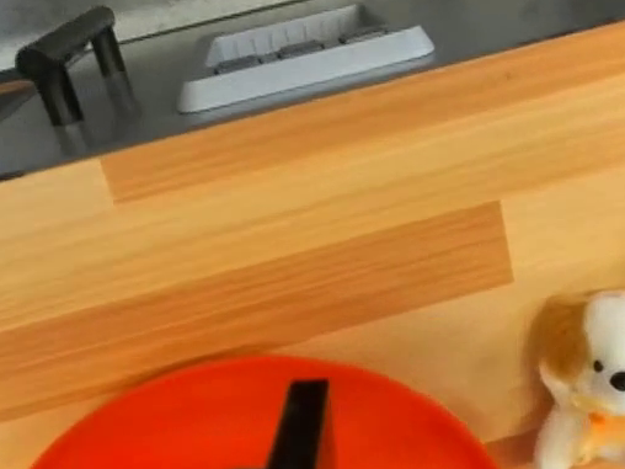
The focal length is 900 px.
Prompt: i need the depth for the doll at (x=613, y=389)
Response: 29.1 cm.

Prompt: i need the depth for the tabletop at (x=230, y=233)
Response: 29.1 cm.

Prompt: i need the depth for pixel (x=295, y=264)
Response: 29.5 cm.

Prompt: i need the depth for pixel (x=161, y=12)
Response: 85.2 cm.

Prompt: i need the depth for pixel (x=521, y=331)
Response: 30.6 cm.

